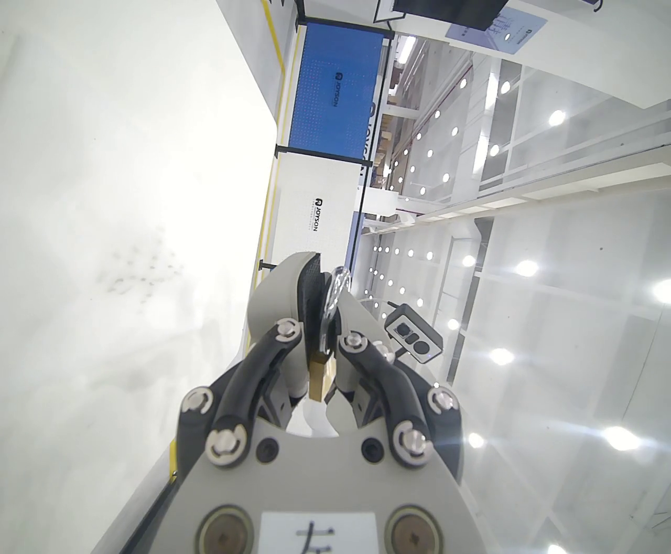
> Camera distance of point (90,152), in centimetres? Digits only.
16.2
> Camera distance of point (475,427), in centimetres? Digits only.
509.0
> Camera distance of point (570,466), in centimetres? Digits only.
341.3
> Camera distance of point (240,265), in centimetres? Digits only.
54.7
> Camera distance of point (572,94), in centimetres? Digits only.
369.6
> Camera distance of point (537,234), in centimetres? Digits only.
436.5
